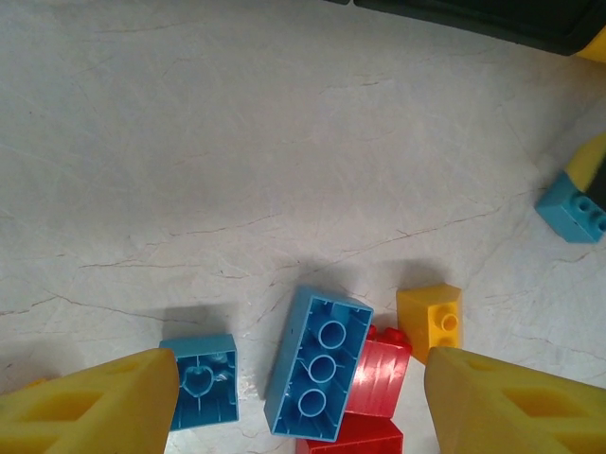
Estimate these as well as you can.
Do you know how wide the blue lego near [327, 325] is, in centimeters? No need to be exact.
4 cm
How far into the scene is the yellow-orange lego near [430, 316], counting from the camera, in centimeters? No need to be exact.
17 cm
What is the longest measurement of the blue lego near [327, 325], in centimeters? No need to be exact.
7 cm
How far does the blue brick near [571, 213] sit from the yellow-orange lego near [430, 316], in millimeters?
106 mm
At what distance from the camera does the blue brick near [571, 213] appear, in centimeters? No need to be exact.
20 cm
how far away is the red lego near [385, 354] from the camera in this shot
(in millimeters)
181 mm
